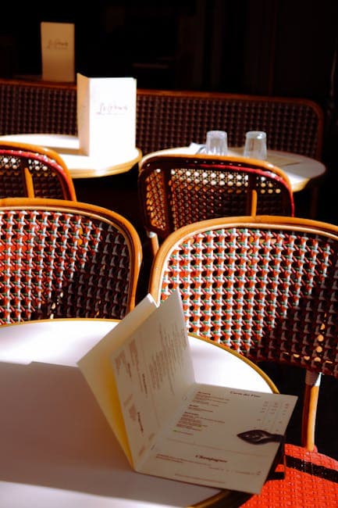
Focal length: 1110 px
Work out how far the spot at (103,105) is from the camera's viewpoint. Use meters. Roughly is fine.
3.3 meters
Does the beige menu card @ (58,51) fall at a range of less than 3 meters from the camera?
no
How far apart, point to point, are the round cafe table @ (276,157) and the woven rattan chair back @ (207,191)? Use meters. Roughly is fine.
0.7 meters
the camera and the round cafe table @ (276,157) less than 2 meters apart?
no
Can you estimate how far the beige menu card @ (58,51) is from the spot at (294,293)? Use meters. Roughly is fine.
2.1 meters
